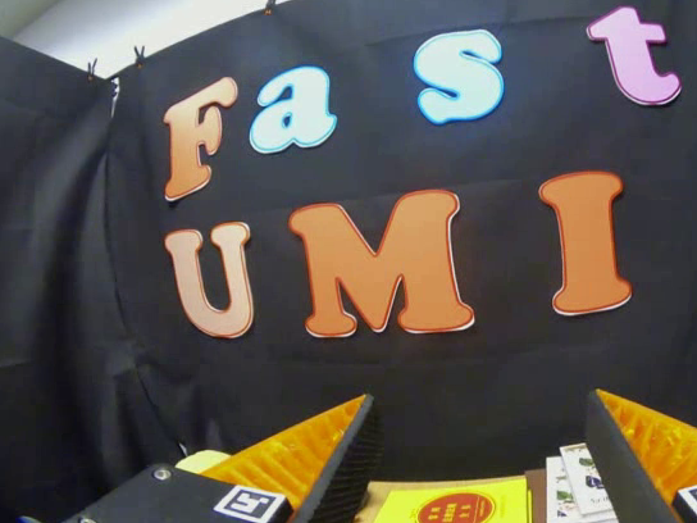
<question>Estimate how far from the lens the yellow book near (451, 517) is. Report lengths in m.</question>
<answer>0.544 m</answer>
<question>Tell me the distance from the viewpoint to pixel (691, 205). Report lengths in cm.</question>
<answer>58.1 cm</answer>
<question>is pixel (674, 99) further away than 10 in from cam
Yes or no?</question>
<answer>yes</answer>
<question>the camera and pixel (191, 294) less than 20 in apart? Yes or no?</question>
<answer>no</answer>
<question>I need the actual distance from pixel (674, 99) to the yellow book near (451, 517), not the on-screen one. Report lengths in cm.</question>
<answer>97.5 cm</answer>
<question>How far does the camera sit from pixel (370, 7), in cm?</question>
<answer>86.8 cm</answer>
